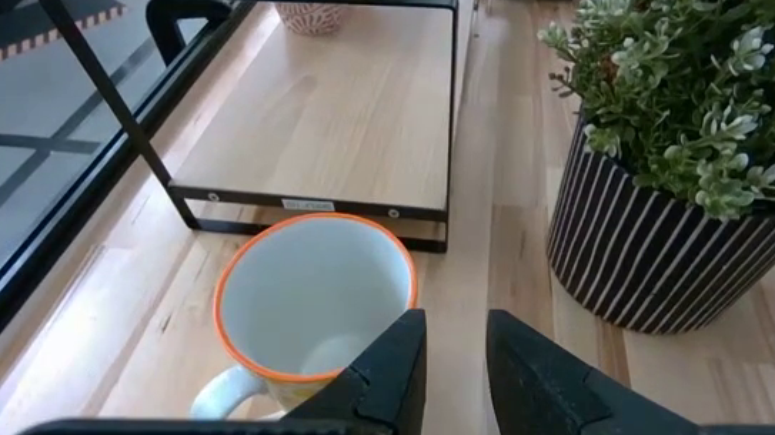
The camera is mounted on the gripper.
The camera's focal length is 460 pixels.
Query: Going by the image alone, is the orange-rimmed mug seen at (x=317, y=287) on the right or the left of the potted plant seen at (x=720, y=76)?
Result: Left.
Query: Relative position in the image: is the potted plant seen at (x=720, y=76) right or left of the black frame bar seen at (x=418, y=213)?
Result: Right.
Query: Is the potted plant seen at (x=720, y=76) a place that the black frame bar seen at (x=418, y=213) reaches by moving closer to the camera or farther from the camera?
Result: Closer.
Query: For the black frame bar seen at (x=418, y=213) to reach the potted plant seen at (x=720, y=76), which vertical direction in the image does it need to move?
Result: Up.
